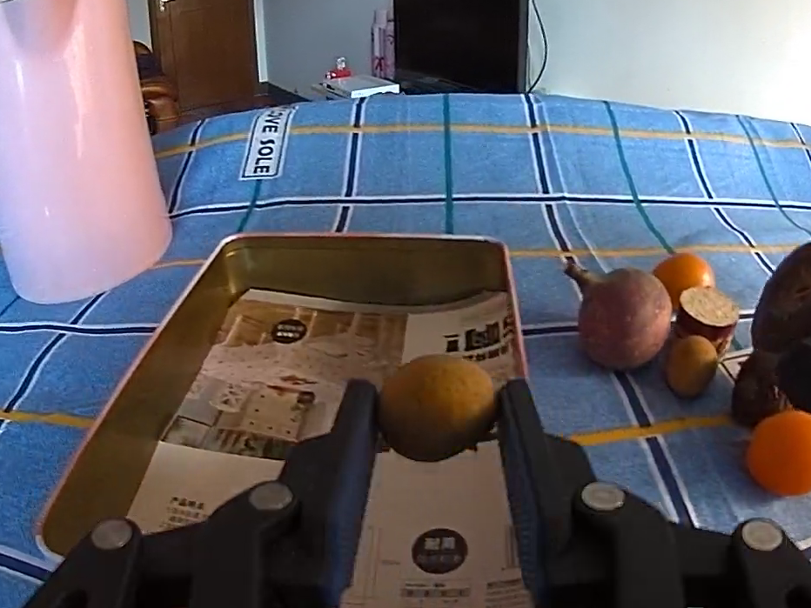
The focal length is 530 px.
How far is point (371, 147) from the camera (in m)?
0.44
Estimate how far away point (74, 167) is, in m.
0.27
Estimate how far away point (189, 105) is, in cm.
393.4
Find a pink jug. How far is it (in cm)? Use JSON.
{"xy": [71, 183], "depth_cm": 27.2}
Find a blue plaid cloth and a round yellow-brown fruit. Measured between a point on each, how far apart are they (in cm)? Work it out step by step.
Blue plaid cloth: at (33, 375), depth ≈ 22.3 cm
Round yellow-brown fruit: at (439, 398), depth ≈ 10.9 cm
Difference in the image plane ≈ 22.2 cm
Depth difference = 22.3 − 10.9 = 11.4 cm
Total distance = √(difference in the image plane² + depth difference²) = √(22.2² + 11.4²) = 25.0 cm
